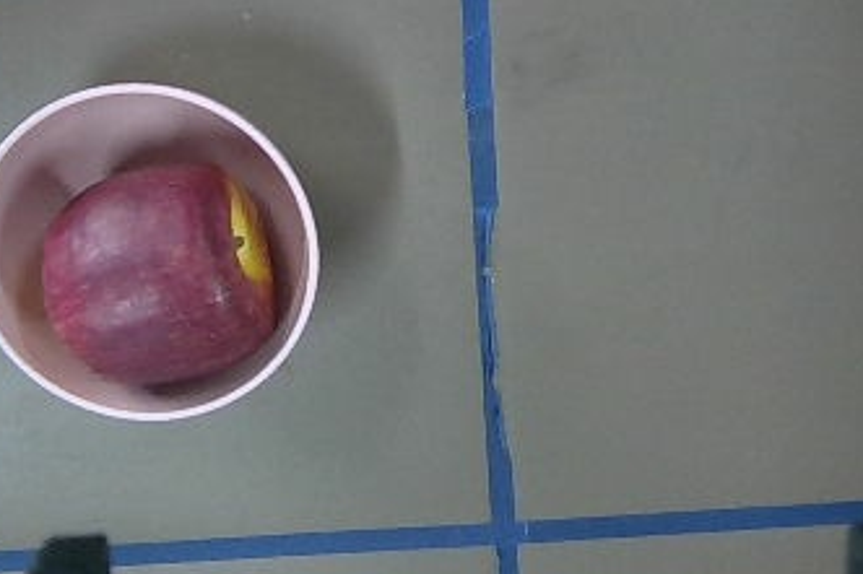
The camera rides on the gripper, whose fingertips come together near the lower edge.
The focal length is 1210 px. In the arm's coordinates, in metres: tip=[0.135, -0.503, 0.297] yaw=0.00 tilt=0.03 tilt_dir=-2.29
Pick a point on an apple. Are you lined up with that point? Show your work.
Apple: at (154, 255)
Spot straight below the gripper: (438, 175)
Error right in the image ≈ -0.096 m
Error up in the image ≈ -0.015 m
Image right, in the arm's axes = (cos(yaw), sin(yaw)) = (cos(0.00), sin(0.00)) = (1.000, 0.000)
Image up, in the arm's axes = (-sin(yaw), cos(yaw)) = (0.000, 1.000)
Move = error right × image right + error up × image up = -0.096 × (1.000, 0.000) + (-0.015) × (0.000, 1.000) = (-0.096, -0.015) m
Goal = tip + move = (0.135, -0.503) + (-0.096, -0.015) = (0.039, -0.518) m
Length of the move = √((-0.096)² + (-0.015)²) = 0.097 m
Lined up (within 0.02 m)? 0.097 ≥ 0.02, so no
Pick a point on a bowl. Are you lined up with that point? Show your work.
Bowl: at (102, 131)
Spot straight below the gripper: (438, 175)
Error right in the image ≈ -0.123 m
Error up in the image ≈ 0.022 m
Image right, in the arm's axes = (cos(yaw), sin(yaw)) = (cos(0.00), sin(0.00)) = (1.000, 0.000)
Image up, in the arm's axes = (-sin(yaw), cos(yaw)) = (0.000, 1.000)
Move = error right × image right + error up × image up = -0.123 × (1.000, 0.000) + 0.022 × (0.000, 1.000) = (-0.123, 0.022) m
Goal = tip + move = (0.135, -0.503) + (-0.123, 0.022) = (0.012, -0.481) m
Length of the move = √((-0.123)² + 0.022²) = 0.125 m
Lined up (within 0.02 m)? 0.125 ≥ 0.02, so no
